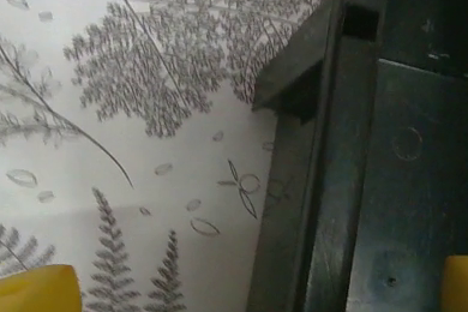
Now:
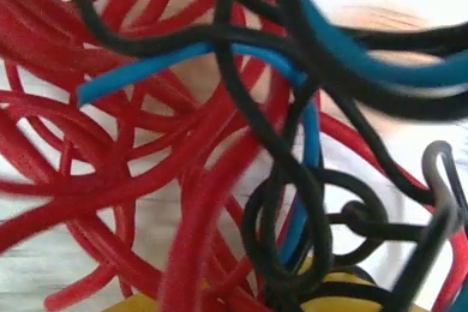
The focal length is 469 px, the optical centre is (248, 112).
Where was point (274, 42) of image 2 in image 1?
out of view
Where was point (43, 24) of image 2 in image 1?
out of view
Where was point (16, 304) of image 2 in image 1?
out of view
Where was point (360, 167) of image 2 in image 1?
out of view
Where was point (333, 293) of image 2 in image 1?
on the gripper
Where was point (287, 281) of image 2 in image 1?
on the gripper
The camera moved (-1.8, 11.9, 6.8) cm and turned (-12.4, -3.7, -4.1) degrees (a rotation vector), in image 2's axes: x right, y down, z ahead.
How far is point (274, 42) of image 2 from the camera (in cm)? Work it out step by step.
In image 1: out of view, so can't triangulate
Depth ≈ 7.1 cm
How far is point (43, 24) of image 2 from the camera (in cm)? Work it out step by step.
In image 1: out of view, so can't triangulate
Depth ≈ 7.5 cm
